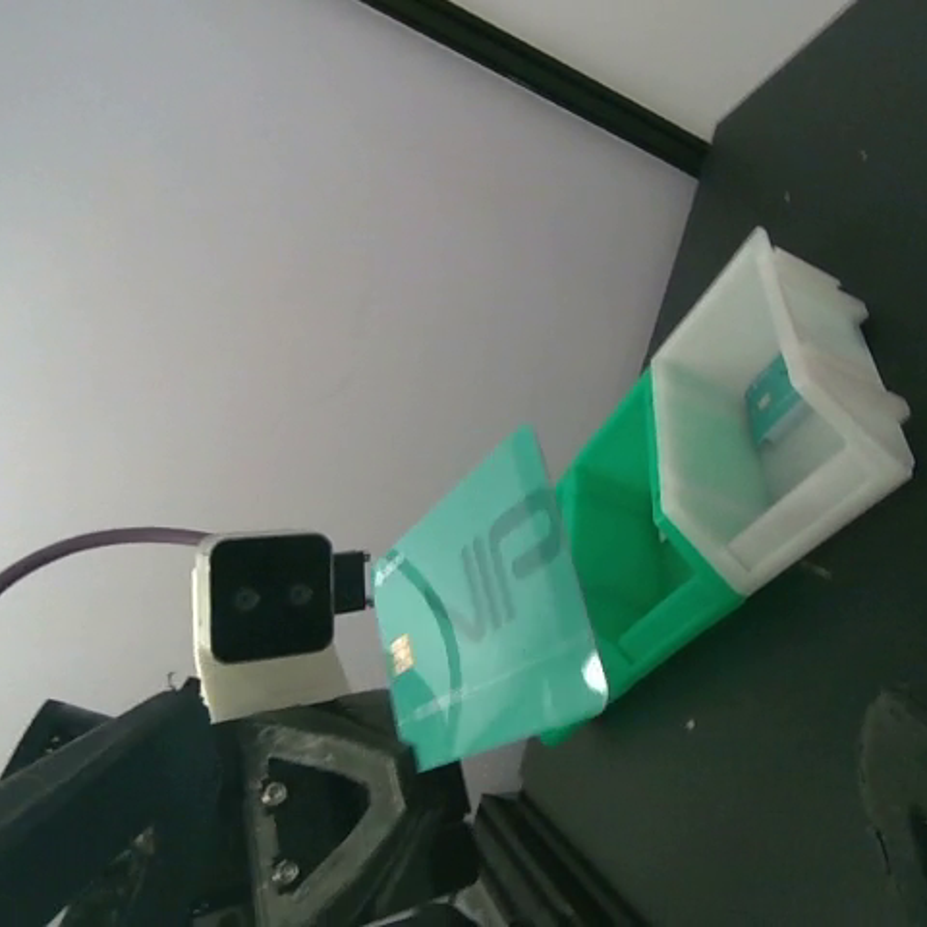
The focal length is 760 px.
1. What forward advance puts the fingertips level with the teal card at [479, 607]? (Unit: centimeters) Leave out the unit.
5.7
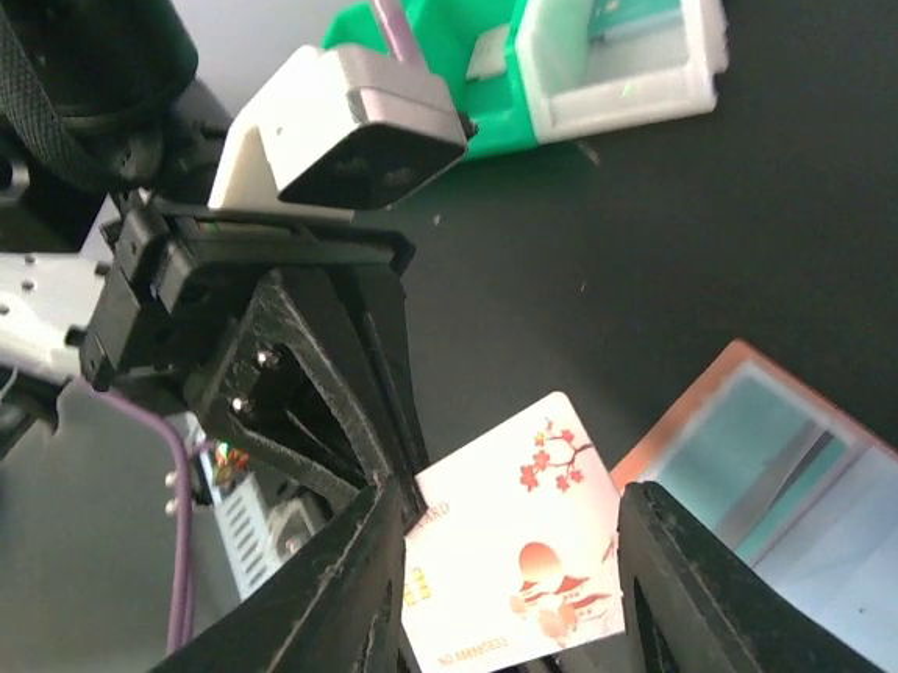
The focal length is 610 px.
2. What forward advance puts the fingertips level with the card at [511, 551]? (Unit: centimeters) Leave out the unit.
3.8
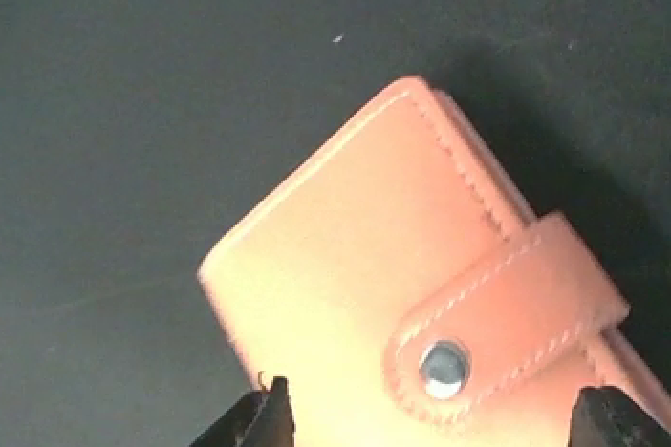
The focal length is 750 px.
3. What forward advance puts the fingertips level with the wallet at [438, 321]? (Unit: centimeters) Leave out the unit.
3.7
